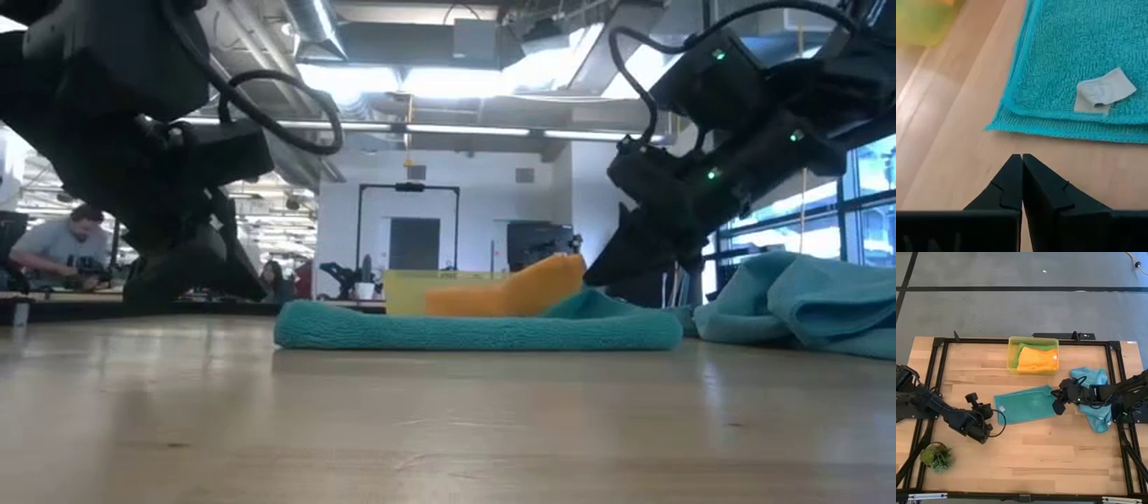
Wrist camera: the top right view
the depth at the white tag at (1104, 89) (cm)?
About 12.9 cm

how big is the white tag at (1104, 89) lengthwise
Use cm.
About 3.3 cm

gripper aperture needed for the white tag at (1104, 89) (cm)?
About 2.0 cm

